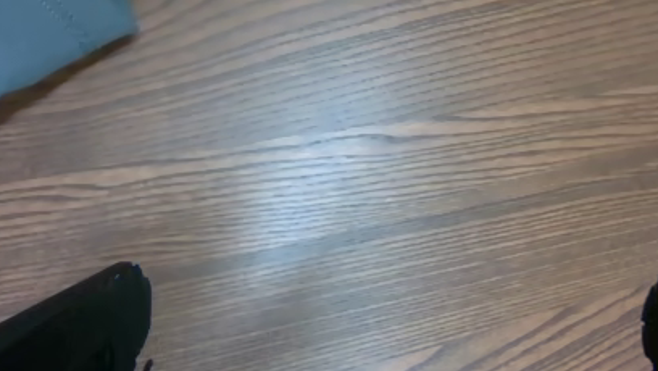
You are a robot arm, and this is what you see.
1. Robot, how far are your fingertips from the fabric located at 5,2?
12.0 in in a straight line.
